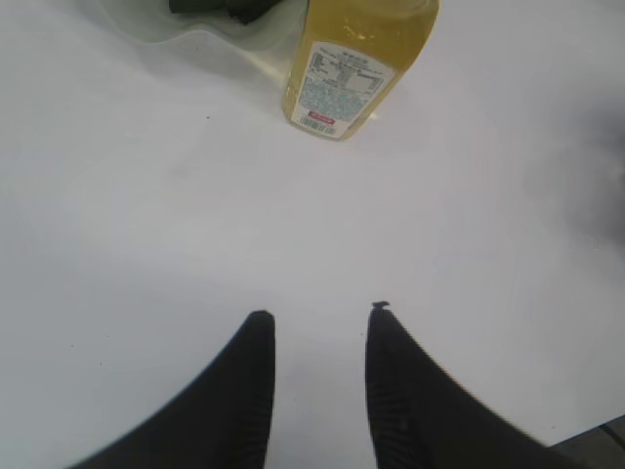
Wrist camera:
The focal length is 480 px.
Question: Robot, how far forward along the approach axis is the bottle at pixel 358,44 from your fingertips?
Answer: ~5.3 in

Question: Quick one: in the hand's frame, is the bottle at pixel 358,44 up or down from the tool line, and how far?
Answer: 2.7 in up

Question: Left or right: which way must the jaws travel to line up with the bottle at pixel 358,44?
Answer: right

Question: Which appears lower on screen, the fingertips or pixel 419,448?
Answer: pixel 419,448

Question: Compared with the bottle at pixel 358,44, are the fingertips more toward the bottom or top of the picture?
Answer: bottom

